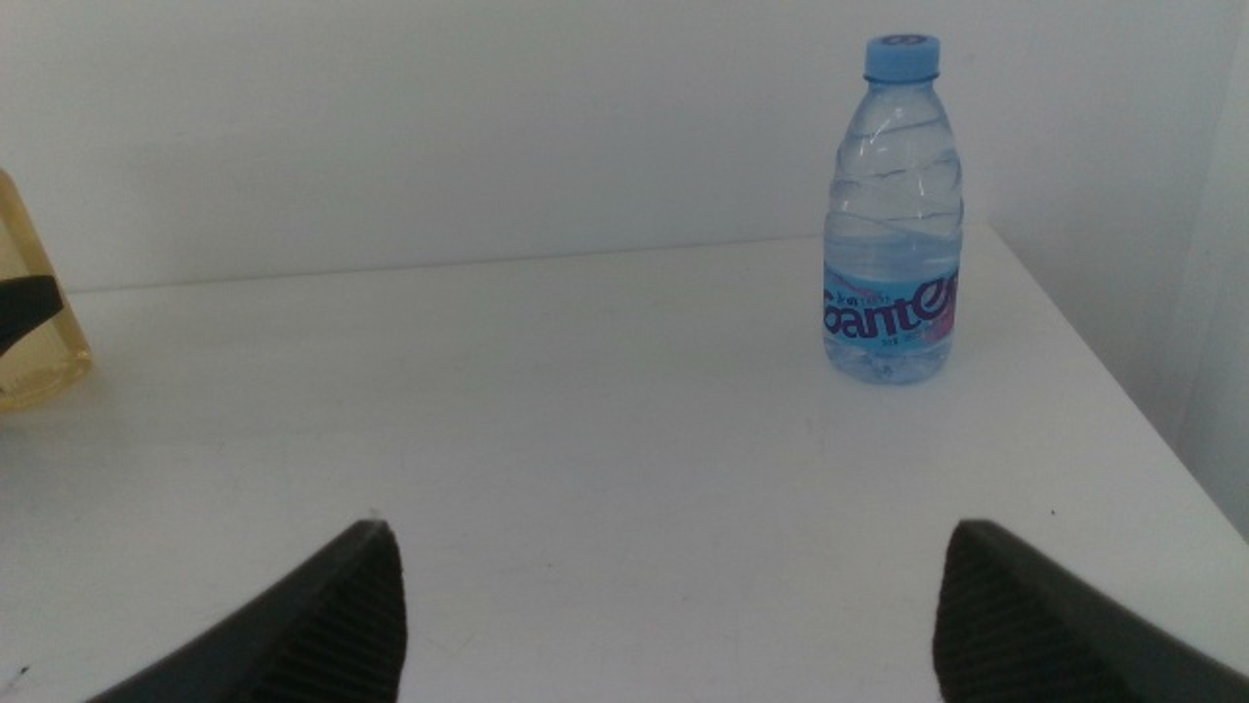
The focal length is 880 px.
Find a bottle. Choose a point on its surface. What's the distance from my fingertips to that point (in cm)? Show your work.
Where the fingertips would meet: pixel (673, 586), depth ~ 11.9 cm
Bottle: pixel (894, 194), depth ~ 40.3 cm
Ahead = object depth - fingertip depth = 40.3 - 11.9 = 28.4 cm
Right of the fingertips ~ 11.6 cm
Down from the fingertips ~ -10.3 cm
Distance = sqrt(ahead**2 + right**2 + down**2) = sqrt(28.4**2 + 11.6**2 + (-10.3)**2) = 32.4 cm
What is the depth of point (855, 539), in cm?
36.2
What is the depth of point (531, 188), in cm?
61.6
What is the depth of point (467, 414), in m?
0.469
